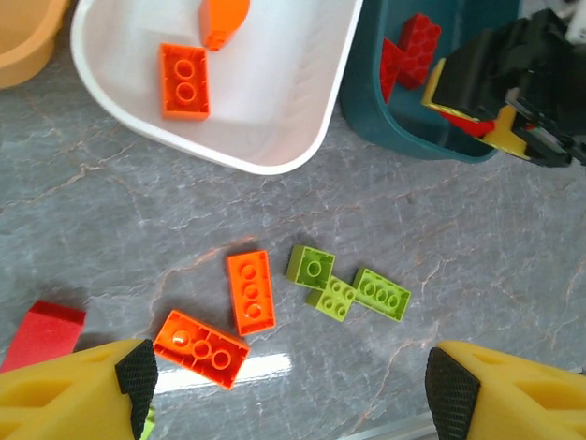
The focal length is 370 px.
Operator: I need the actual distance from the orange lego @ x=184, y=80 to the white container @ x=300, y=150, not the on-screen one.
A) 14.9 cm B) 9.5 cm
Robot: B) 9.5 cm
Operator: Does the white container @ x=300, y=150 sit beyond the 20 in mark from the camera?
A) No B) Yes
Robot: A) No
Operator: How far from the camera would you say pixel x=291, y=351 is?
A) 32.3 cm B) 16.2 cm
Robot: A) 32.3 cm
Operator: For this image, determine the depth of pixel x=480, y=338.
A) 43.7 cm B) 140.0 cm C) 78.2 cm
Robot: A) 43.7 cm
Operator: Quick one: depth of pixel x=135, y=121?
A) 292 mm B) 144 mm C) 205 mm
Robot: C) 205 mm
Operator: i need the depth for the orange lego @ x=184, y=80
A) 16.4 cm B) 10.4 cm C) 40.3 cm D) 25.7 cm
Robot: D) 25.7 cm
